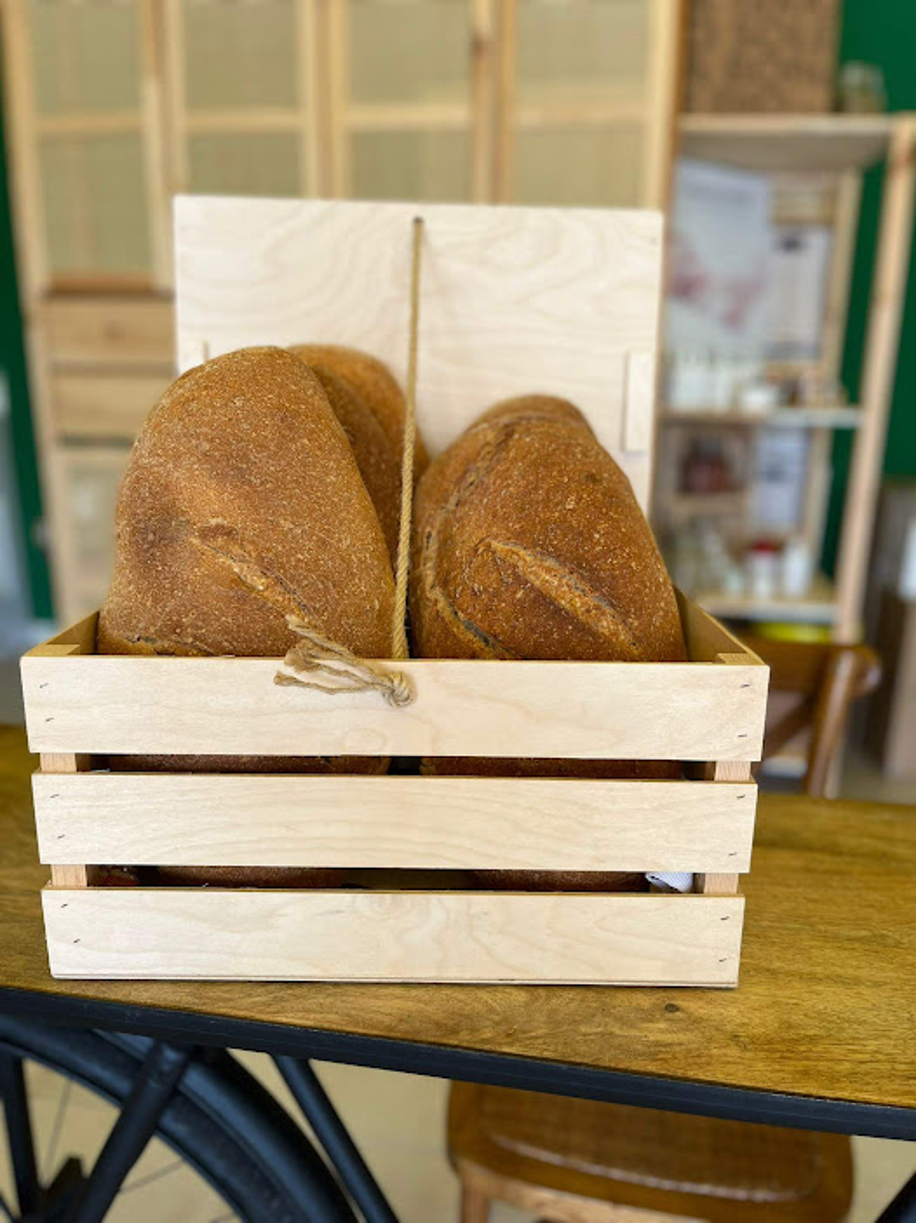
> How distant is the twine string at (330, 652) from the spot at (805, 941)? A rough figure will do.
approx. 12 inches
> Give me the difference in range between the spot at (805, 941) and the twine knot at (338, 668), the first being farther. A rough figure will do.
approx. 4 inches
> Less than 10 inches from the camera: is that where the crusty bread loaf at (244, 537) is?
no
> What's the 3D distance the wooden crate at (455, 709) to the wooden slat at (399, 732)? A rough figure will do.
approx. 1 inch
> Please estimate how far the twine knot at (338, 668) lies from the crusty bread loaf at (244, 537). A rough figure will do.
approx. 4 inches
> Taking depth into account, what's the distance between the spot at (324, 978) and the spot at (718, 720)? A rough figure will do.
approx. 9 inches
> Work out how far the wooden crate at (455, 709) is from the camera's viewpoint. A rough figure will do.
approx. 22 inches
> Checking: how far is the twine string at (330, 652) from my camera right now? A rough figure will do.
approx. 21 inches
